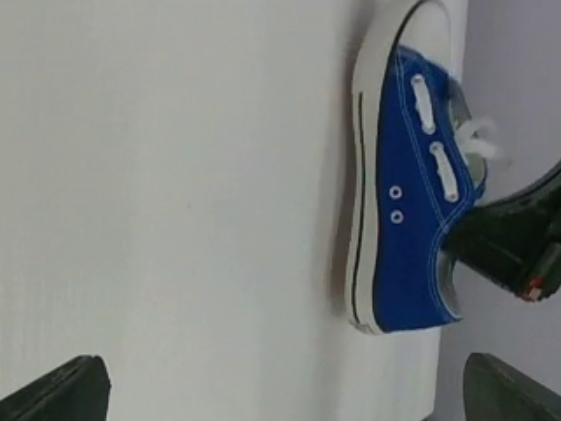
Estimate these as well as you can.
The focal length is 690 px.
If the gripper's lateral error is its position minus the blue shoe's, with rightward positive in the camera view, is that error positive or negative?
negative
Imagine arms parked at each side of the frame. Which arm, right or left, would need to stretch more to reach the blue shoe?
left
To approach the white sole from its side facing away from the gripper, should you come in from the right or left, in the camera's view?
right
Relative to the white sole, is a rightward gripper move in the camera view a move toward or away from it?
toward
